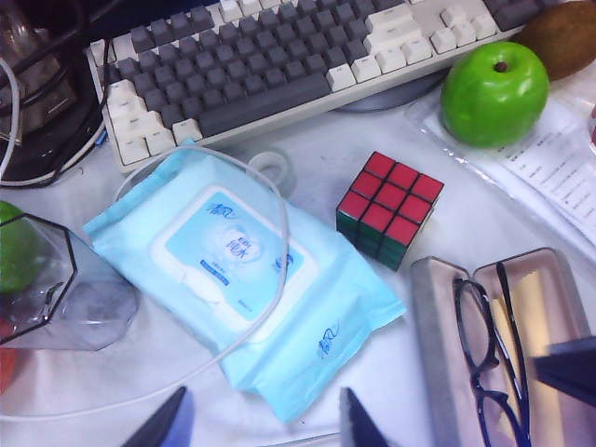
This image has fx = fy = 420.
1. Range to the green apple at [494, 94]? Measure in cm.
31.2 cm.
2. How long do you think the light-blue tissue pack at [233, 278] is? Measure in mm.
Maybe 214 mm.
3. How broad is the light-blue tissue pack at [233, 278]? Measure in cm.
11.8 cm wide.
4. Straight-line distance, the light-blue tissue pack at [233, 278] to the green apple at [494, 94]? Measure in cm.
About 23.3 cm apart.
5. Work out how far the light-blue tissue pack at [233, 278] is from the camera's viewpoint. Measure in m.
Its depth is about 0.302 m.
